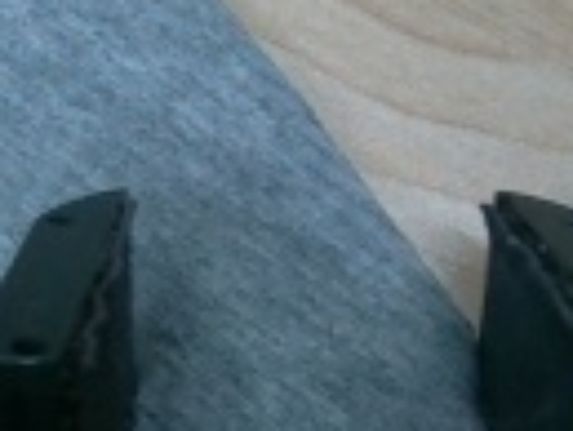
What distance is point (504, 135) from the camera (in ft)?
0.39

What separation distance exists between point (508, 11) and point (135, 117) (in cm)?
4.9

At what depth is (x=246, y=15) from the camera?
0.12 metres

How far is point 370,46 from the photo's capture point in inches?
4.82

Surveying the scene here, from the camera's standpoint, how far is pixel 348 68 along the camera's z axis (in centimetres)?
12.2

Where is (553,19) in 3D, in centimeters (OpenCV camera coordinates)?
(3.3, -2.5, 12.4)

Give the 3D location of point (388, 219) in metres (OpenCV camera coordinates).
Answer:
(0.012, 0.000, 0.115)

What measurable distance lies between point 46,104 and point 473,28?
5.4cm

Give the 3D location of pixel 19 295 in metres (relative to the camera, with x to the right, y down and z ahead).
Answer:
(-0.021, 0.006, 0.075)

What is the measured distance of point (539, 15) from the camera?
124mm

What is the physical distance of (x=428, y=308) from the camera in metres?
0.11

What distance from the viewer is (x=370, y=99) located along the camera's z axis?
120 millimetres

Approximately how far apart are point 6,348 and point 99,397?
11 millimetres

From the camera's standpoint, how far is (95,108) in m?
0.11

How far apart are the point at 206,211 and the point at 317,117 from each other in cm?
1.9

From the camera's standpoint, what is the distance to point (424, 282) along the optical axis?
11.3 cm

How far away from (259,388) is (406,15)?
0.05m

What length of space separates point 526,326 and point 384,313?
0.03 meters
